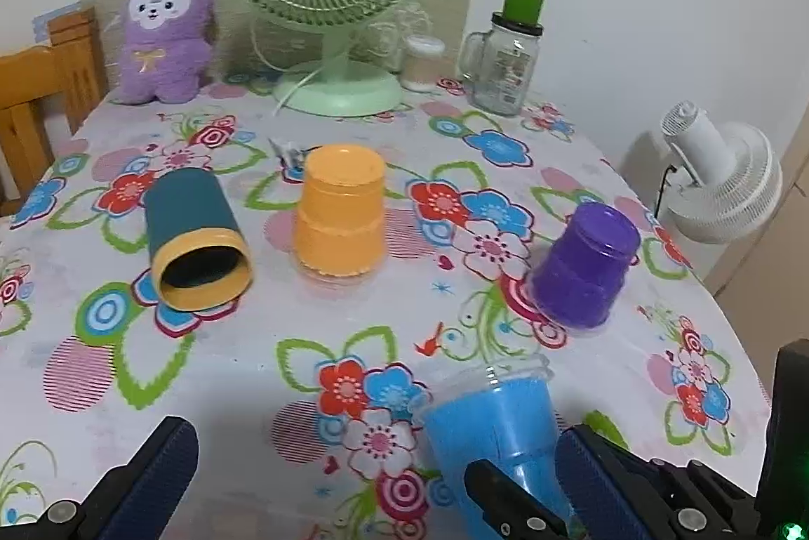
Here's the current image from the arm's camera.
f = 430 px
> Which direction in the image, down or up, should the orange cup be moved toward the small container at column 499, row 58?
up
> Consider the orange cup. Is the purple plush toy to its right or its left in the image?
left
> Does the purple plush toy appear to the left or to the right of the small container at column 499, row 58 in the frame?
left
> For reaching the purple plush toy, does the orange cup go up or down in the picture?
up
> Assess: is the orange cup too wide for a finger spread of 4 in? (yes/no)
no
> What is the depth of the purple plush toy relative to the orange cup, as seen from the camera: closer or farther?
farther
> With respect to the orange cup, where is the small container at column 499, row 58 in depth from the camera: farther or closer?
farther
